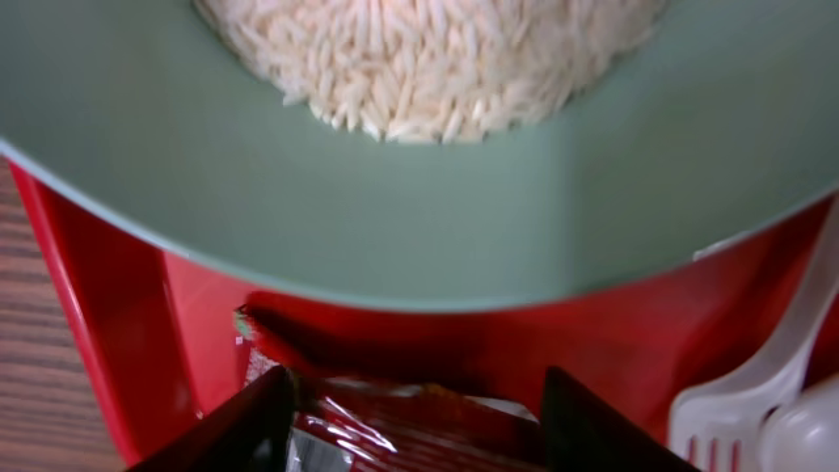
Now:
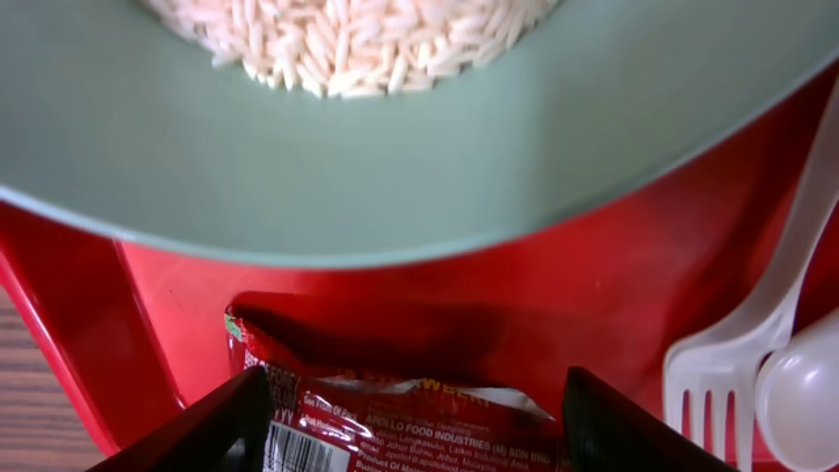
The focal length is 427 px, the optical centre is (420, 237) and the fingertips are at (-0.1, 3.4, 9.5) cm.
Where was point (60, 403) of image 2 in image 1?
[78, 401]
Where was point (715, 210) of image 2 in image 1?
[730, 271]
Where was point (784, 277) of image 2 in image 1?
[793, 339]
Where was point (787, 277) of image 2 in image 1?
[795, 339]
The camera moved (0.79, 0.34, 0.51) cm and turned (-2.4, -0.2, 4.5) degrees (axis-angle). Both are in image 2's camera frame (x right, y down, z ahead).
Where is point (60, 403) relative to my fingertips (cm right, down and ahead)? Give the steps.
In image 1: (78, 401)
Lens distortion: small
Corrected for the turn = (78, 401) rotated by (2.4, 0.2, -4.5) degrees = (99, 406)
Disparity in x = 99 - 60 = 39 px
Pixels from centre = 99 - 420 = -321 px
Depth = (focal length × move right - pixels from centre × move ahead) / disparity = (427 × 0.79 - (-321) × 0.51) / 39 = (337.33 - (-163.71)) / 39 = 501.04 / 39 = 12.8 cm
Right of the camera = (x - centre x) × depth / focal length = (60 - 420) × 12.8 / 427 = -10.8 cm
Down from the camera = (y - centre y) × depth / focal length = (403 - 237) × 12.8 / 427 = 5.0 cm
From the fingertips = (right, down, depth) - fingertips = (-10.8, 5.0, 12.8) - (-0.1, 3.4, 9.5) = (-10.7, 1.6, 3.3) cm
If I closed now, would that point be between the fingertips? no
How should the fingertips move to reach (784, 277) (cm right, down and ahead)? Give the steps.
In image 1: (793, 339)
Lens distortion: small
Corrected for the turn = (793, 339) rotated by (2.4, 0.2, -4.5) degrees = (799, 291)
Disparity in x = 799 - 784 = 15 px
Pixels from centre = 799 - 420 = 379 px
Depth = (focal length × move right - pixels from centre × move ahead) / disparity = (427 × 0.79 - 379 × 0.51) / 15 = (337.33 - 193.29) / 15 = 144.04 / 15 = 9.6 cm
Right of the camera = (x - centre x) × depth / focal length = (784 - 420) × 9.6 / 427 = 8.2 cm
Down from the camera = (y - centre y) × depth / focal length = (277 - 237) × 9.6 / 427 = 0.9 cm
From the fingertips = (right, down, depth) - fingertips = (8.2, 0.9, 9.6) - (-0.1, 3.4, 9.5) = (8.3, -2.5, 0.1) cm
If I closed now, would that point be between the fingertips? no
